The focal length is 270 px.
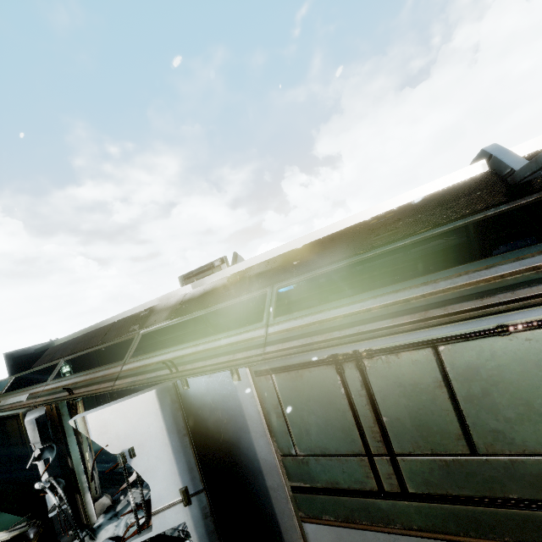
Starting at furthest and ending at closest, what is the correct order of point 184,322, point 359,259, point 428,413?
point 184,322
point 359,259
point 428,413

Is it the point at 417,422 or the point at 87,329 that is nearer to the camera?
the point at 417,422

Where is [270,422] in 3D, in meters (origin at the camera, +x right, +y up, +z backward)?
(-0.01, -1.84, -3.29)

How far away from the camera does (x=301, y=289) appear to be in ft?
42.6

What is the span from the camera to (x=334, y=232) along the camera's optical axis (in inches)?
231

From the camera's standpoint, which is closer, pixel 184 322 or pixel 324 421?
pixel 324 421

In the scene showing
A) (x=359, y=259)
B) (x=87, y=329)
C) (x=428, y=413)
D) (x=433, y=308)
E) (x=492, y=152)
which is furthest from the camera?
(x=87, y=329)

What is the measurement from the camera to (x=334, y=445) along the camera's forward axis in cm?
294

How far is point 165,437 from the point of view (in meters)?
3.99

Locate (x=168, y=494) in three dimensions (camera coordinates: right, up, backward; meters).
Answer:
(-1.47, -3.21, -3.89)

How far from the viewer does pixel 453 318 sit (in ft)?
8.48

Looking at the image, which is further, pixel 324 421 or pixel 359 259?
pixel 359 259

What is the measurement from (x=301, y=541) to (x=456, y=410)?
8.88 ft

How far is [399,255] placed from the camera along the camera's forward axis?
10.9 m

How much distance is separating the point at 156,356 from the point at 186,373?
46.0 inches

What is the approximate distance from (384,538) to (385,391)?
156 cm

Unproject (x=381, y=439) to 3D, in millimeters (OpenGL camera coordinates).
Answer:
(1102, -1677, -2703)

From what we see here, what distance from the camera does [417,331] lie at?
8.71 feet

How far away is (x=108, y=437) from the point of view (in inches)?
152

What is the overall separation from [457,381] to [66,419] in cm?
749

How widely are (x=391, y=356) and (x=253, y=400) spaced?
6.27 feet

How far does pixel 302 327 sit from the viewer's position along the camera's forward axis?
11.7 feet

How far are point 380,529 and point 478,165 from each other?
541cm
